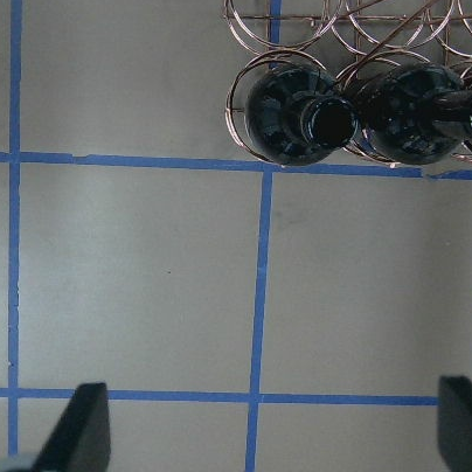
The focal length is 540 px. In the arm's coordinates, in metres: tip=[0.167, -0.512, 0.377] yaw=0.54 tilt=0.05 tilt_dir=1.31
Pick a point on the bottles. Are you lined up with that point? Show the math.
Bottles: pixel (302, 123)
Where the gripper would land: (228, 228)
Error right in the image ≈ 0.030 m
Error up in the image ≈ 0.087 m
Image right, in the arm's axes = (cos(yaw), sin(yaw)) = (cos(0.54), sin(0.54)) = (0.858, 0.514)
Image up, in the arm's axes = (-sin(yaw), cos(yaw)) = (-0.514, 0.858)
Move = error right × image right + error up × image up = 0.030 × (0.858, 0.514) + 0.087 × (-0.514, 0.858) = (-0.019, 0.090) m
New position = tip + move = (0.167, -0.512) + (-0.019, 0.090) = (0.148, -0.422) m
Distance to move = √((-0.019)² + 0.090²) = 0.092 m
Lined up (within 0.02 m)? 0.092 ≥ 0.02, so no
